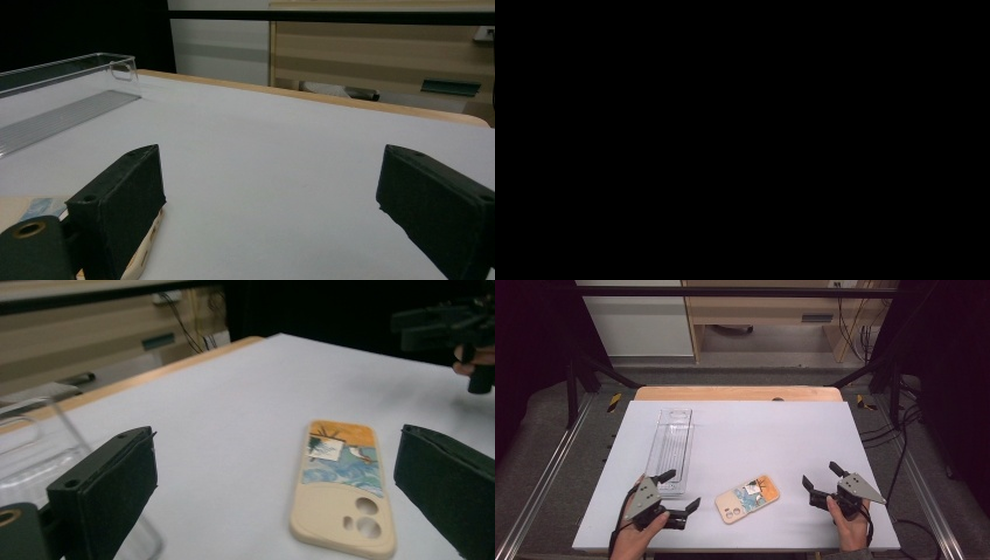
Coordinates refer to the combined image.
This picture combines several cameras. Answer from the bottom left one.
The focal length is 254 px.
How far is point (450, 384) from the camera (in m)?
0.420
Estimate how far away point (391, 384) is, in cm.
42.8
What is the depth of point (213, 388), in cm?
44.1
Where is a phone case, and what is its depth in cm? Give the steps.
Location: (341, 484)
Edges: (297, 478), (386, 496)
Size in the image = √((386 − 297)² + (496 − 478)²) = 91 px
Physical size ≈ 8.0 cm
Distance from the camera = focal length × physical size / size in the image = 254 × 8.0 / 91 = 22.3 cm
